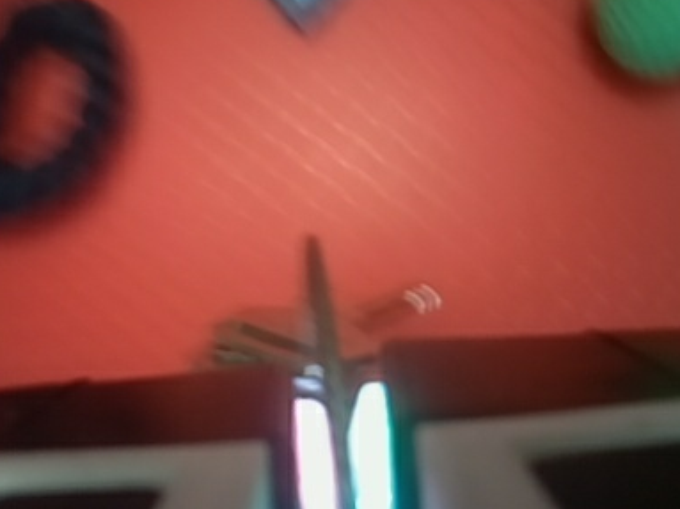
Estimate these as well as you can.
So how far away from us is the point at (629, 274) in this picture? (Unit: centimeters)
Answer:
18.2 cm
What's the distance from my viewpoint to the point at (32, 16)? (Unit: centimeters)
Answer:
17.0 cm
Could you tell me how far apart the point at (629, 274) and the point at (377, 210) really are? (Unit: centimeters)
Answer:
8.2 cm
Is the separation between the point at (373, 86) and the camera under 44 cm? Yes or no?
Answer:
yes
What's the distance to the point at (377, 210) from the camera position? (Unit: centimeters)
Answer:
18.1 cm
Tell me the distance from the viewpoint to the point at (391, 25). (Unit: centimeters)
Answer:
18.1 cm
